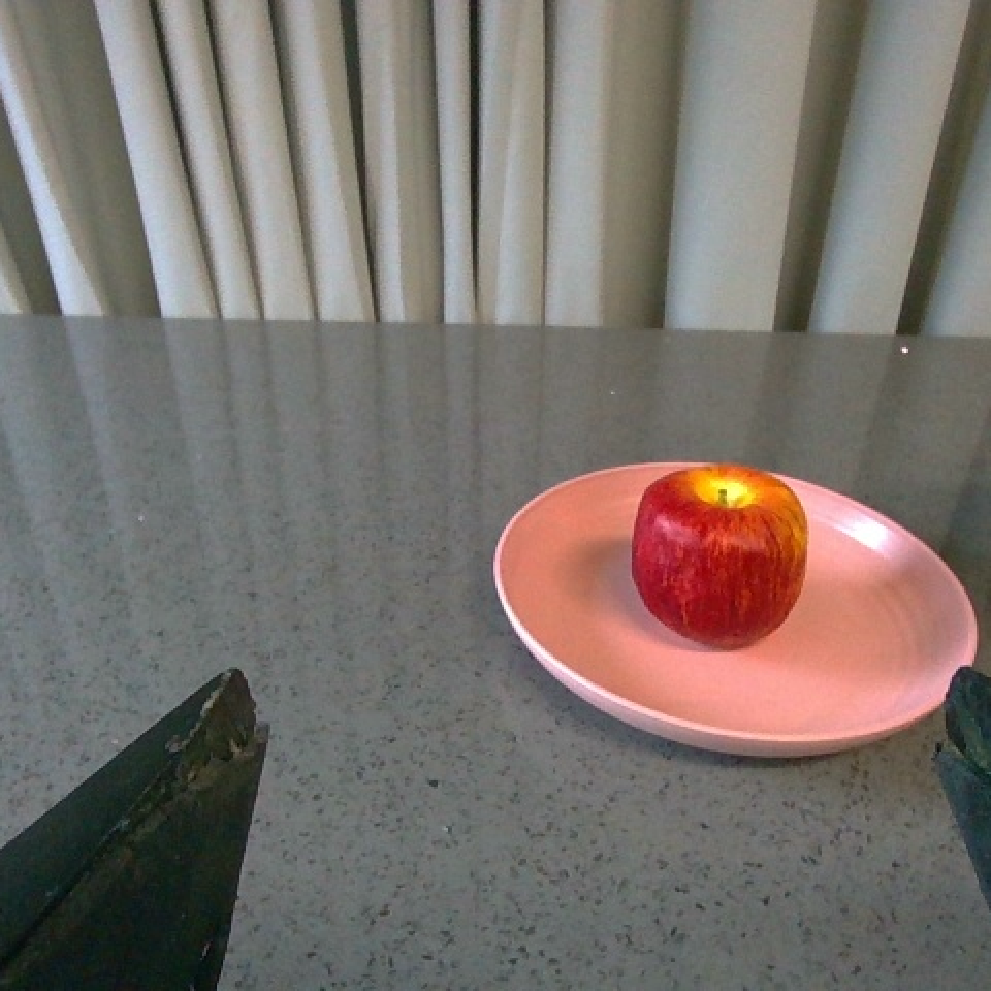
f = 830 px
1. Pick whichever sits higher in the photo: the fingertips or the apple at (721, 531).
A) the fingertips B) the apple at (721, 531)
B
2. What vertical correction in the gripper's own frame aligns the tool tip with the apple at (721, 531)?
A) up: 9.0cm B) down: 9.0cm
B
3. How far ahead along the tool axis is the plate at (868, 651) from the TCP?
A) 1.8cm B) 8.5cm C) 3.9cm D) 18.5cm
D
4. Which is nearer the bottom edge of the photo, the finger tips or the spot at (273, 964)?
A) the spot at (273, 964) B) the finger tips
A
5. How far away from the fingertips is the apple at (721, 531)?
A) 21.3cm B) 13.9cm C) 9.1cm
A
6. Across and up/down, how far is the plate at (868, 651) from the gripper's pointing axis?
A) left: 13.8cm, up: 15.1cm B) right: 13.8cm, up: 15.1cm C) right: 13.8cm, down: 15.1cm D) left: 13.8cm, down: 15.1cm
C
